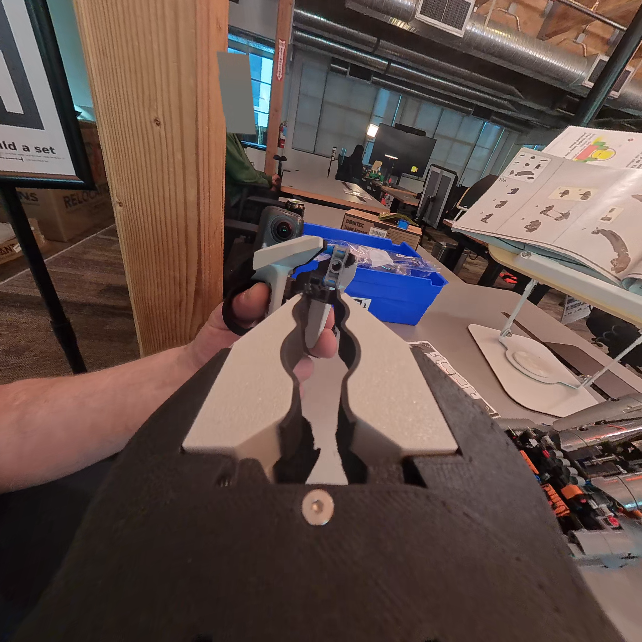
[INFO] the point at (316,375) depth estimate (m): 0.357
[INFO] the point at (435,72) z distance from camera (m): 4.843
[INFO] distance the point at (605,152) to the point at (316,375) (m): 0.618
[INFO] deeper of the point at (472,436) and the point at (640,118): point at (640,118)
[INFO] range to the point at (605,152) (m): 0.460
[INFO] the point at (369,9) camera distance (m): 3.424
[INFO] the point at (639,405) observed depth (m): 0.276
